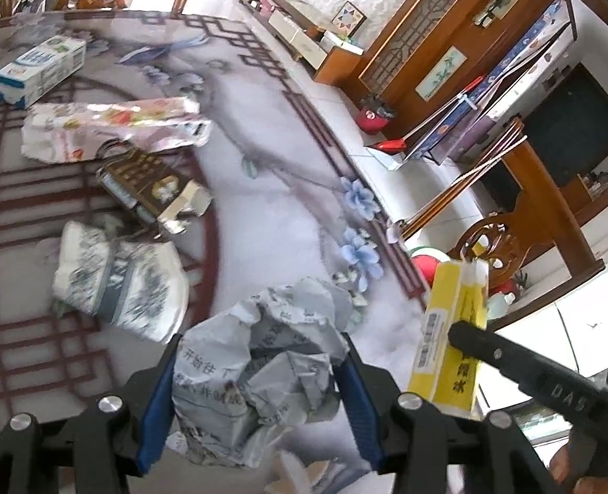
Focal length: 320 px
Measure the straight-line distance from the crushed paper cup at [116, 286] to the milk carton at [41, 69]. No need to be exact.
Looks like 26 cm.
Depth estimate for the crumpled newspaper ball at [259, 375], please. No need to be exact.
I'd say 9 cm.
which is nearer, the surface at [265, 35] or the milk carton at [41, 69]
It's the milk carton at [41, 69].
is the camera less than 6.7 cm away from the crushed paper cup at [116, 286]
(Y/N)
N
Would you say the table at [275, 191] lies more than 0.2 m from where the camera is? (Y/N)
Y
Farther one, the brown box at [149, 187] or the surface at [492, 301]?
The surface at [492, 301], it's more distant.
